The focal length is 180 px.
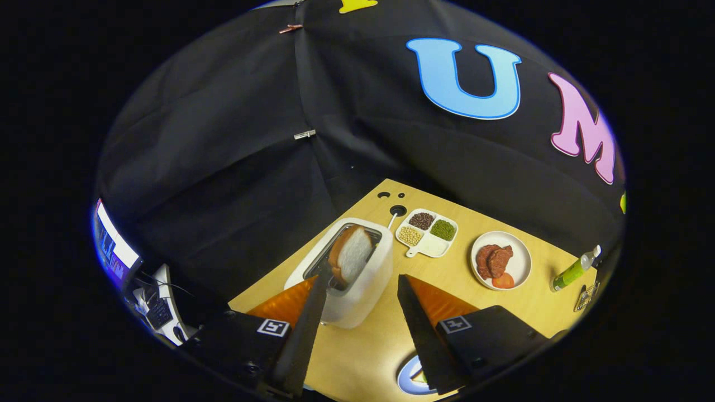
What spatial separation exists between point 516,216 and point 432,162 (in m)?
0.383

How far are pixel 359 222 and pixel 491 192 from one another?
0.465 metres

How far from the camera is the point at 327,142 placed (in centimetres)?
80.4

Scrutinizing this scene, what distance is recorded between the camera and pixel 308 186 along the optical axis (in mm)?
894

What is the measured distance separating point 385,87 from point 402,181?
17.17 inches

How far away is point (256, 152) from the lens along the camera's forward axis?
630 mm

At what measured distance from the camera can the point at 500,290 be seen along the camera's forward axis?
30.3 cm

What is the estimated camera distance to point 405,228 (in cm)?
51.8

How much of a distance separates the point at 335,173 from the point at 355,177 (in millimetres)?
107

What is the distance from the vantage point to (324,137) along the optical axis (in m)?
0.783

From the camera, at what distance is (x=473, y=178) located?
518 millimetres

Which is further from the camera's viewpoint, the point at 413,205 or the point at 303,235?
the point at 303,235

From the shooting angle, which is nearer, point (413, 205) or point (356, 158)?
point (413, 205)

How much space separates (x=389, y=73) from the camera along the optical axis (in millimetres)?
430

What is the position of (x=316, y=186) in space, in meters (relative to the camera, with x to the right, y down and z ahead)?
(-0.240, -0.131, 0.927)

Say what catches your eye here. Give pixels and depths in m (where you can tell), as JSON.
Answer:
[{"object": "green bottle", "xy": [571, 272]}, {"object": "monitor", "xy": [114, 248]}, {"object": "wooden table", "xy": [519, 312]}, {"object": "blue-rimmed plate", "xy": [406, 378]}, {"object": "white toaster", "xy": [357, 296], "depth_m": 0.240}, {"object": "white plate", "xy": [516, 268]}]

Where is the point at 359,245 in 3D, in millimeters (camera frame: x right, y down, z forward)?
(-5, 65, 275)

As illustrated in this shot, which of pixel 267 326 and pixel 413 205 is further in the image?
pixel 413 205
